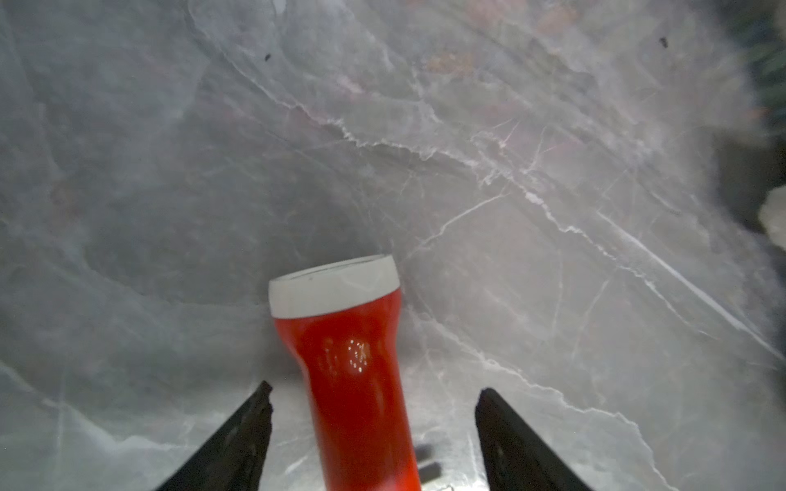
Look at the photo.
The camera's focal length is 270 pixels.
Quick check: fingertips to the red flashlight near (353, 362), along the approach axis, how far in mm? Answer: approximately 7 millimetres
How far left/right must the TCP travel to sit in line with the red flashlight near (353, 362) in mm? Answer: 9 millimetres to the left
